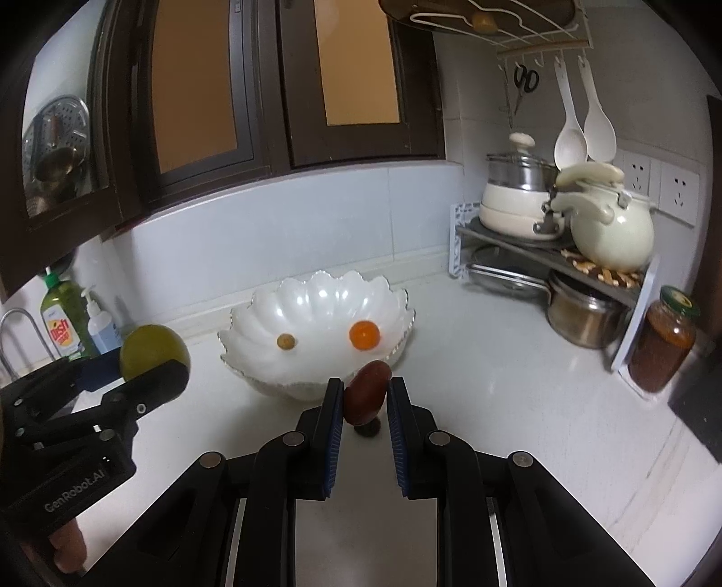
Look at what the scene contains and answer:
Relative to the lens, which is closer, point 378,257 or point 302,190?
point 302,190

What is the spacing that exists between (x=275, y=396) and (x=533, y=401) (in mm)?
338

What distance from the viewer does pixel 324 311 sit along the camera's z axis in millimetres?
494

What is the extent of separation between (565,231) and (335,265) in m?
0.455

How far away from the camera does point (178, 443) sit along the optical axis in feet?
0.900

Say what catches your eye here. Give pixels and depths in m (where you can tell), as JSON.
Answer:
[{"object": "small tan fruit", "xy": [286, 340], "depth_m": 0.412}, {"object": "bowl", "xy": [253, 316], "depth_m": 0.441}, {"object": "shelf rack", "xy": [541, 257], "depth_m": 0.365}, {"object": "small dark red oval fruit", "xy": [367, 390], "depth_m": 0.113}, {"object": "orange fruit", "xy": [363, 334], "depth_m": 0.393}, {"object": "tap", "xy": [31, 316]}]

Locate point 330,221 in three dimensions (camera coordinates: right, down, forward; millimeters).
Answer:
(-67, -167, 504)

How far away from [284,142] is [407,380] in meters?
0.482

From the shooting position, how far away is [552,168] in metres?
0.345

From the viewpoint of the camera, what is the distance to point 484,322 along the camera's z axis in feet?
1.480

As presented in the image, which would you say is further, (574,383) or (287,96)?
(287,96)

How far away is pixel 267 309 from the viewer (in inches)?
18.32

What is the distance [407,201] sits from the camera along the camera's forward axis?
0.535 m

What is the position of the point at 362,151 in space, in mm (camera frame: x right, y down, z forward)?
(-7, -333, 515)

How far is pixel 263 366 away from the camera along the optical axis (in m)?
0.383

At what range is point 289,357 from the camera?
408mm

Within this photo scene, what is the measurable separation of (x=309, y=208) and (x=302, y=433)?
467mm

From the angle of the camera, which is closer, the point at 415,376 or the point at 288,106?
the point at 415,376
